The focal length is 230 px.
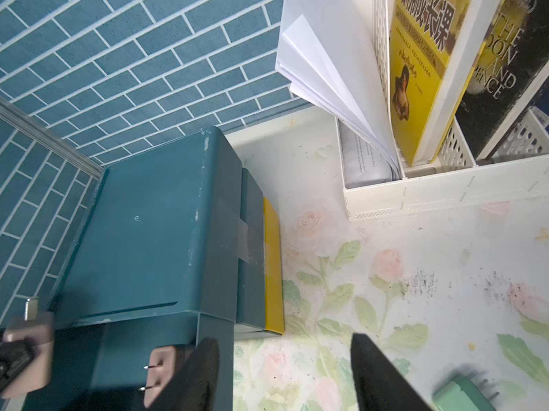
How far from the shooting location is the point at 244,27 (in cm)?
49.2

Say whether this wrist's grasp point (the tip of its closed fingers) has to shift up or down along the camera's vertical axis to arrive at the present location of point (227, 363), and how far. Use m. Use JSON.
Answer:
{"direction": "down", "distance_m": 0.083}

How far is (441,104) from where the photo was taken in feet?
1.009

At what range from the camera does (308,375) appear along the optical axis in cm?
32.1

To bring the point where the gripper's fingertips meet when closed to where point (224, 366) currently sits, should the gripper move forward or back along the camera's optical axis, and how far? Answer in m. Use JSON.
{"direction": "forward", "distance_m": 0.111}

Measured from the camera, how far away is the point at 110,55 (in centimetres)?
54.7

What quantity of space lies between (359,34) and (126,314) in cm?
41.4

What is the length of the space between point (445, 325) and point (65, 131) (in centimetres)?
105.1

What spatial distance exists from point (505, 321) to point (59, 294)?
1.698ft

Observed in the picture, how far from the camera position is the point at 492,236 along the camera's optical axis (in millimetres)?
327

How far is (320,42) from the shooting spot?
0.229 metres

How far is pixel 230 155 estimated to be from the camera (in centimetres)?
30.6

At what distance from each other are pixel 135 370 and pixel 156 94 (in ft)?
1.994

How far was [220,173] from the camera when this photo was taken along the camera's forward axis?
269 mm

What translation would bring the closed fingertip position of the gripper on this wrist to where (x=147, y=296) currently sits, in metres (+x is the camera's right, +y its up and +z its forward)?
(-0.112, -0.021, 0.107)

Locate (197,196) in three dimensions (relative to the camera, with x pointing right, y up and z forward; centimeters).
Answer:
(-8.0, 0.8, 24.0)

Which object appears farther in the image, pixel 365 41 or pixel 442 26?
pixel 365 41

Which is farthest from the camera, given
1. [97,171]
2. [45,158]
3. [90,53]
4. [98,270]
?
[97,171]

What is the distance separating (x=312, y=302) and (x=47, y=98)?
84.0 cm

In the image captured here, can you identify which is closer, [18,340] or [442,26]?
[18,340]

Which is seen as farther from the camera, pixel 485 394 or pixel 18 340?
pixel 485 394

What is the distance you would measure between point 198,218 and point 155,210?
0.065 metres

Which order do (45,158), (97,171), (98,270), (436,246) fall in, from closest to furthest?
(98,270) < (436,246) < (45,158) < (97,171)

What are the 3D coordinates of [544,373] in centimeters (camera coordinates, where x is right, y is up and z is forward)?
(30.0, -17.4, 24.8)

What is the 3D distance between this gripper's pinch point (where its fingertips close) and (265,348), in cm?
30.7

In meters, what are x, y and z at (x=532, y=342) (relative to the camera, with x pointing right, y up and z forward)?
(0.302, -0.149, 0.263)

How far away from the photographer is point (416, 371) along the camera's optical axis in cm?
28.5
